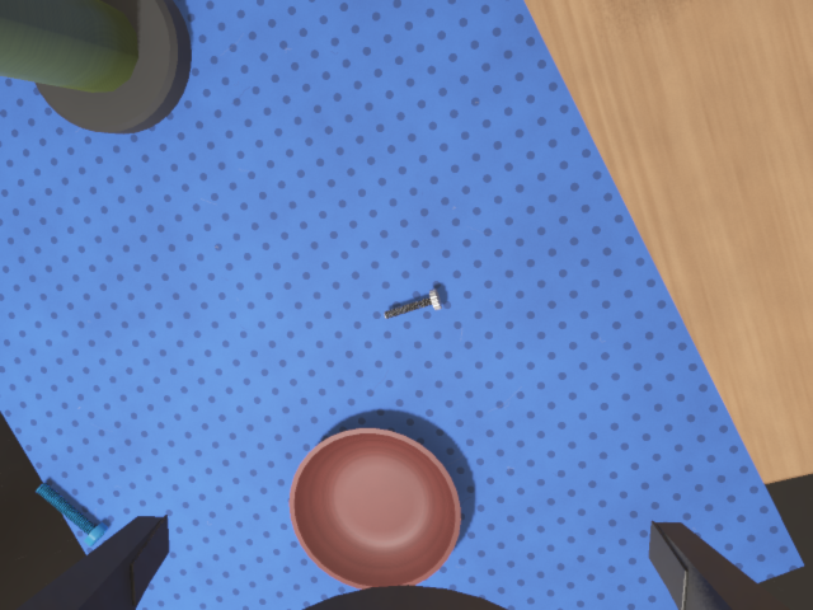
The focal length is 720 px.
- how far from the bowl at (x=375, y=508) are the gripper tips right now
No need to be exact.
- 284mm.
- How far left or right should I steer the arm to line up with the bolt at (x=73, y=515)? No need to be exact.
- Left by 215mm.
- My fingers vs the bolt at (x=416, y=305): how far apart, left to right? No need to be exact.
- Right by 3mm.
